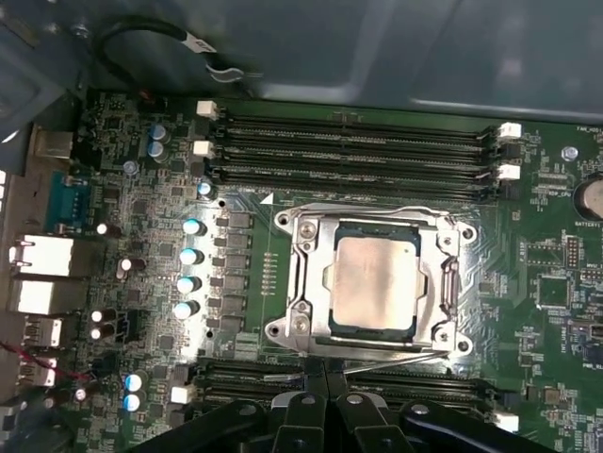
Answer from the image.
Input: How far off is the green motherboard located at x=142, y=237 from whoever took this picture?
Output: 19.1 cm
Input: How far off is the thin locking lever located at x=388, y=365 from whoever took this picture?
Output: 18.3 cm
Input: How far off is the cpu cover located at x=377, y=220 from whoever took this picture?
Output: 18.7 cm
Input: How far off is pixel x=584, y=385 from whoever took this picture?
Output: 18.3 cm
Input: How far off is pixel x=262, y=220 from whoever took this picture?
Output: 19.1 cm
